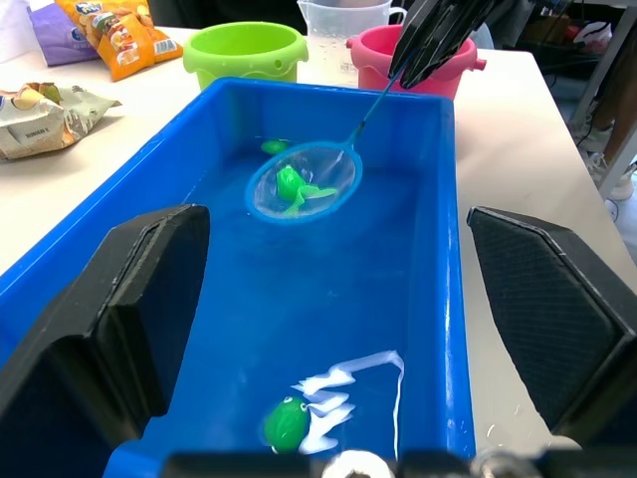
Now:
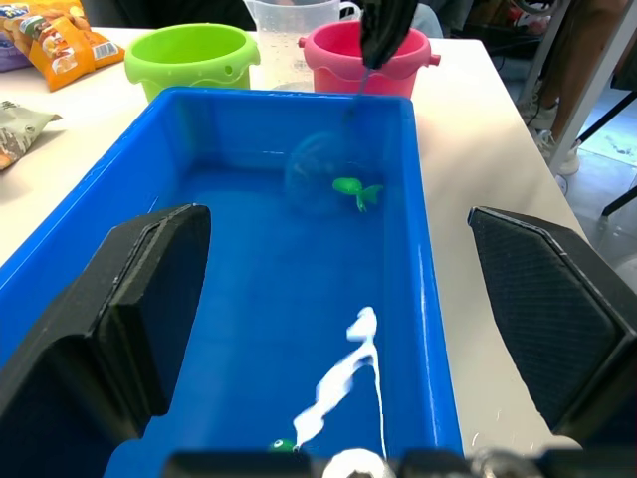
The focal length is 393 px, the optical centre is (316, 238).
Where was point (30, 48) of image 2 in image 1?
[99, 41]
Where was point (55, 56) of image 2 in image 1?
[120, 49]
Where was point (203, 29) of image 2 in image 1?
[258, 26]
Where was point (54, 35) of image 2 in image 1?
[121, 30]
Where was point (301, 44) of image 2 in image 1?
[348, 45]
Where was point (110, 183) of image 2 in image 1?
[161, 159]
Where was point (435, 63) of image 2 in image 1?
[480, 67]
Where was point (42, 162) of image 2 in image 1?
[100, 143]
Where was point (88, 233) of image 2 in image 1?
[137, 201]
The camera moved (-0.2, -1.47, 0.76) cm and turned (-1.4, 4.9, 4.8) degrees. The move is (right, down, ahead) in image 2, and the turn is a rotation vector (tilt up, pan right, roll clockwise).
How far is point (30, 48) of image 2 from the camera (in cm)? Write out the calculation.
Match in image 1: (99, 41)
Lens distortion: small
Corrected for the turn = (99, 41) rotated by (1.4, -4.9, -4.8) degrees = (32, 39)
Parallax in y = 39 - 48 = -9 px, too small to triangulate
Depth: about 47.6 cm
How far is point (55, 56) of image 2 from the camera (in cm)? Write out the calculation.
Match in image 1: (120, 49)
Lens distortion: small
Corrected for the turn = (120, 49) rotated by (1.4, -4.9, -4.8) degrees = (56, 47)
Parallax in y = 47 - 56 = -9 px, too small to triangulate
Depth: about 47.1 cm
